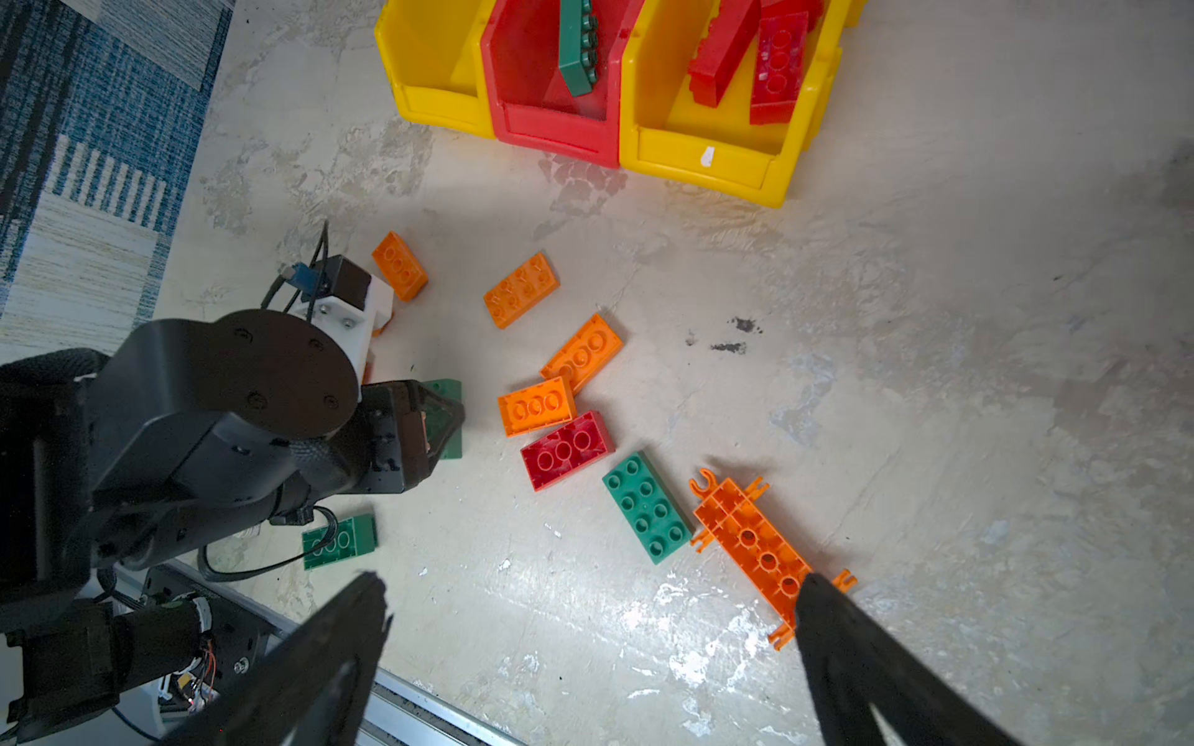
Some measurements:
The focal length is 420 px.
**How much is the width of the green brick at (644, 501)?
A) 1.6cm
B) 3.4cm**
B)

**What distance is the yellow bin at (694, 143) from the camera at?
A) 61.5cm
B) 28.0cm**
B)

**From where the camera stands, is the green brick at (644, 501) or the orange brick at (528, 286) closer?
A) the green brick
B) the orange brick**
A)

